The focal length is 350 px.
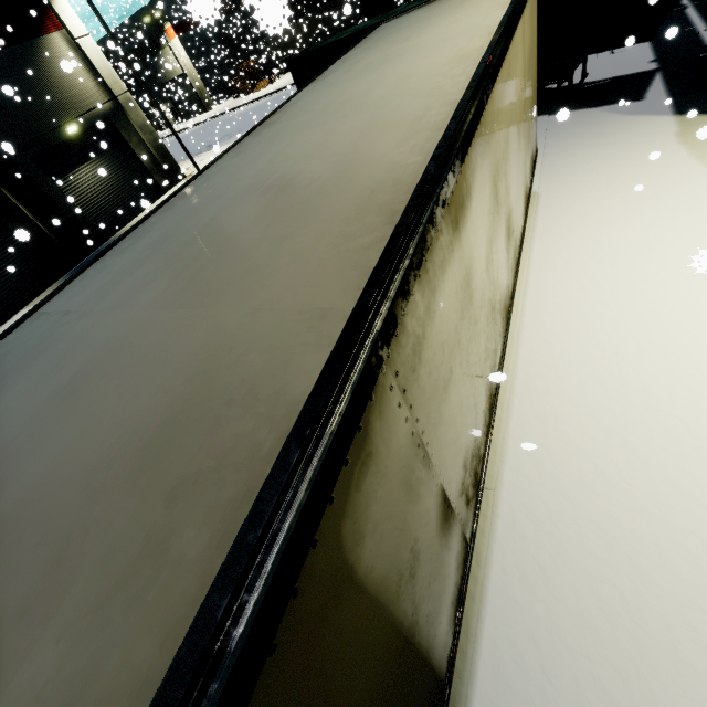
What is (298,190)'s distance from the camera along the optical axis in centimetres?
221

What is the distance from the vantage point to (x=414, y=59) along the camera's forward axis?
11.7 ft

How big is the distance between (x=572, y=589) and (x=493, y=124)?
4268mm

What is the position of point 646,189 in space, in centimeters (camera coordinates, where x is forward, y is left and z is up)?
(669, -555, 311)

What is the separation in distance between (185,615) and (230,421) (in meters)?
0.48

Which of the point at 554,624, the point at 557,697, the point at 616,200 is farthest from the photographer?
the point at 616,200

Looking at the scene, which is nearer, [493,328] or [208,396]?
[208,396]

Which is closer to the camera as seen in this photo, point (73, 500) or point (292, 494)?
point (292, 494)

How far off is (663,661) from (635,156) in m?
8.80

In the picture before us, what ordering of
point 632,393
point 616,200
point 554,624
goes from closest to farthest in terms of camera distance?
1. point 554,624
2. point 632,393
3. point 616,200

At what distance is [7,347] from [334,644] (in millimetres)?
2569

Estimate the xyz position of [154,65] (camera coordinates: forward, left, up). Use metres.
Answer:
(45.47, 25.65, 37.01)

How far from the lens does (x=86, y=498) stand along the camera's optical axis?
1.07 metres

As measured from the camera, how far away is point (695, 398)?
13.3 ft

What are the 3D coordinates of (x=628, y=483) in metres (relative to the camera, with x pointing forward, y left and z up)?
(3.76, -2.92, -1.38)

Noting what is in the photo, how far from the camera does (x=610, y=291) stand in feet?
17.9

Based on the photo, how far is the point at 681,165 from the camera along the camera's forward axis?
679cm

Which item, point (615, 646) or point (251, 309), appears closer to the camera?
point (251, 309)

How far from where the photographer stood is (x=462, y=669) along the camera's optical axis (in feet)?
10.7

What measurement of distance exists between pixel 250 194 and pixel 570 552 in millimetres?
4400

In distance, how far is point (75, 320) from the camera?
6.87 feet

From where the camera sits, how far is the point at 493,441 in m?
4.53

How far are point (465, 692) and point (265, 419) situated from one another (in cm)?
377
